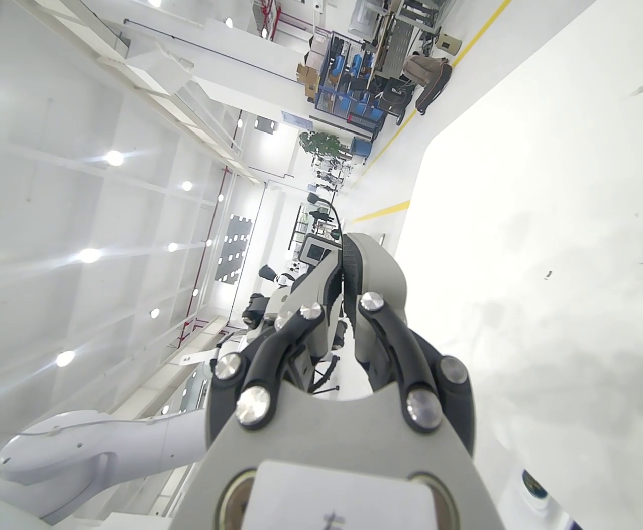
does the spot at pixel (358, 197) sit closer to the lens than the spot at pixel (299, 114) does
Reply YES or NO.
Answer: NO.
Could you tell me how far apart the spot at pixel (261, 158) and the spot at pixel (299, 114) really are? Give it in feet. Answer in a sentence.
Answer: The distance separating the spot at pixel (261, 158) and the spot at pixel (299, 114) is roughly 10.9 feet.
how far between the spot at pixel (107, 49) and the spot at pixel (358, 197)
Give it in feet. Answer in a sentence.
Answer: The direct distance between the spot at pixel (107, 49) and the spot at pixel (358, 197) works out to 16.2 feet.
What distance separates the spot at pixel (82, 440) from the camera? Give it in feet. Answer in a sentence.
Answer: The image puts the spot at pixel (82, 440) at a depth of 1.1 feet.
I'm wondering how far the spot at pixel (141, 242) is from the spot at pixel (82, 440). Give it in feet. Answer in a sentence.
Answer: The real-world distance between the spot at pixel (82, 440) and the spot at pixel (141, 242) is approximately 20.7 feet.
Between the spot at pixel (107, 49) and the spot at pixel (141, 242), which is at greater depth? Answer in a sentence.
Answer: Between the spot at pixel (107, 49) and the spot at pixel (141, 242), the greater distance from the camera belongs to the spot at pixel (141, 242).
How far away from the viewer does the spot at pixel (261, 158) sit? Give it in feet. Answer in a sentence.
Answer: In this image, the depth of the spot at pixel (261, 158) is roughly 23.9 feet.
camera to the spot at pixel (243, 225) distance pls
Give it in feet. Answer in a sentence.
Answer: Looking through the camera, the spot at pixel (243, 225) is about 25.0 feet away.
